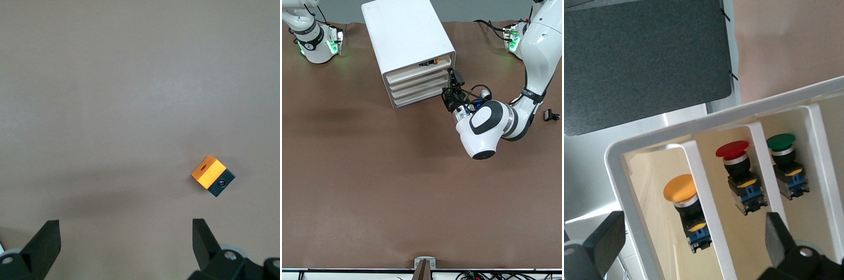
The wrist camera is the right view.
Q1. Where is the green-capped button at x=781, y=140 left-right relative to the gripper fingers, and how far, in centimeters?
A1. Right: 9.9 cm.

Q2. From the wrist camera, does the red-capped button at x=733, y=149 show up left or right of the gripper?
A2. Right.

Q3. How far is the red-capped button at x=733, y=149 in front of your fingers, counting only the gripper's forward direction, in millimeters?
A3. ~103 mm.

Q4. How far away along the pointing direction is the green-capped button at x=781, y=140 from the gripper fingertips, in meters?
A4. ~0.139 m.

